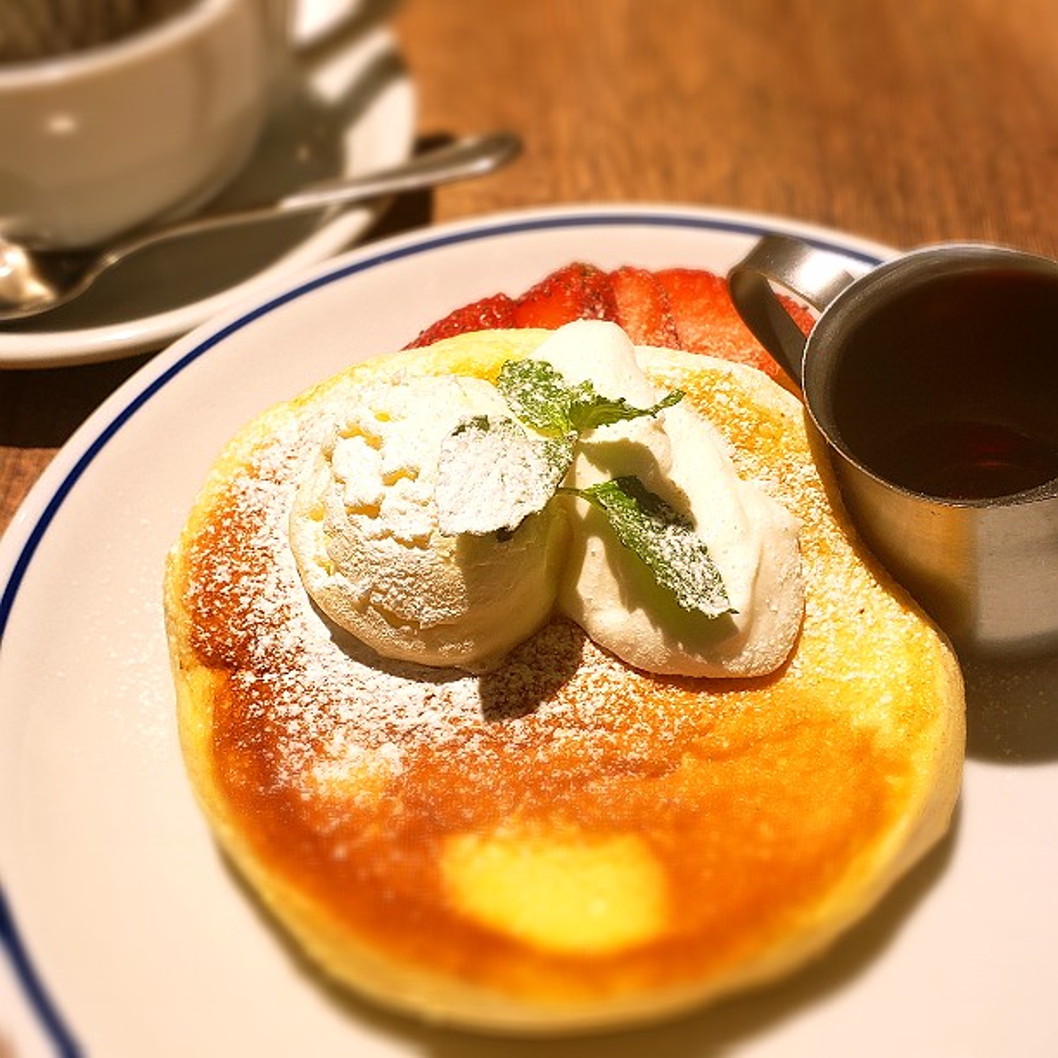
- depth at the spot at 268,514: 31.7cm
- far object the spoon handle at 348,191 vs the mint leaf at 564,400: The spoon handle
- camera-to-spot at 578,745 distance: 28.7cm
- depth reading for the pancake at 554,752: 28.6cm
